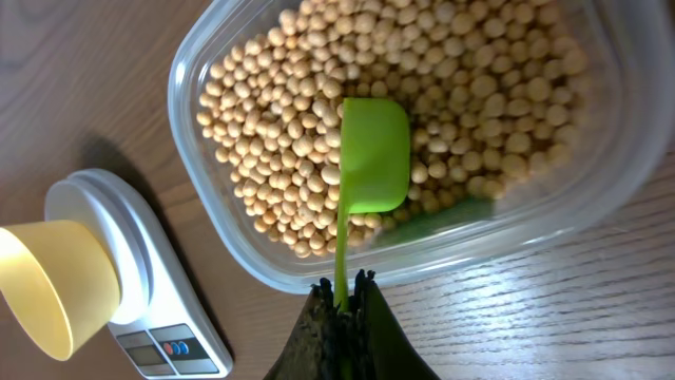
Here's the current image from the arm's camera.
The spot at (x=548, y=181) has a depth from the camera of 4.0 inches.
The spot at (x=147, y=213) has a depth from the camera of 11.3 inches.
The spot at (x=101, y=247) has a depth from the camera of 11.1 inches.
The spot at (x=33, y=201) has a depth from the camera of 16.7 inches.
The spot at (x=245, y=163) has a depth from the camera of 6.0 inches.
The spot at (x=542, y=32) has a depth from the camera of 4.1 inches.
